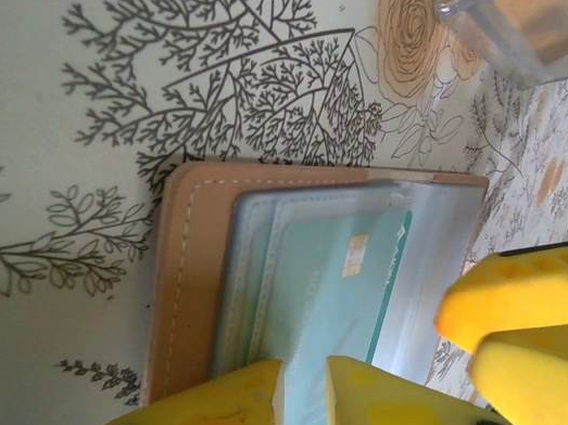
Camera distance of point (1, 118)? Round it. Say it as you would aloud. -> Five centimetres
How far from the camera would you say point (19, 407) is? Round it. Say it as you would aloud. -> Six centimetres
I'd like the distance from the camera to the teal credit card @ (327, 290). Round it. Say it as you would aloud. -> Eleven centimetres
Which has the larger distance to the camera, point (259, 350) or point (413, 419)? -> Point (259, 350)
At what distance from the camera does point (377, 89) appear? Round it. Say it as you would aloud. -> Eleven centimetres
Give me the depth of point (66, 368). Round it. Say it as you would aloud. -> Seven centimetres
